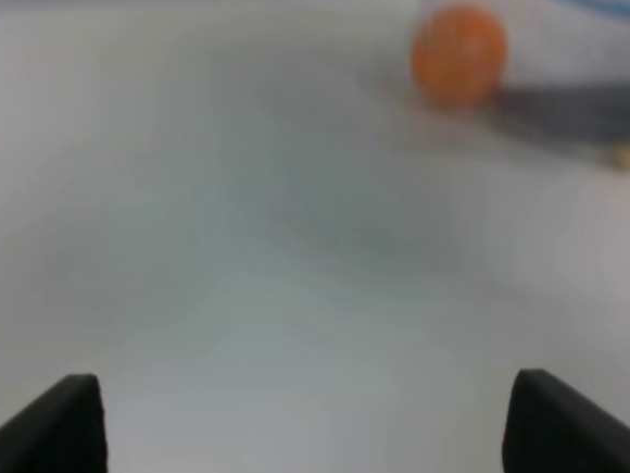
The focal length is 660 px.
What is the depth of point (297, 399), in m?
0.406
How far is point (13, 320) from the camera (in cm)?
44.8
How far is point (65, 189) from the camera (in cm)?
51.2
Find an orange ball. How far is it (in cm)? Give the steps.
Location: (460, 48)
Endpoints: (412, 56), (506, 56)
Size in pixels = 506 - 412 = 94 px
True size ~ 7.6 cm
Distance = focal length * true size / size in pixels = 660 * 7.6 / 94 = 53.4 cm
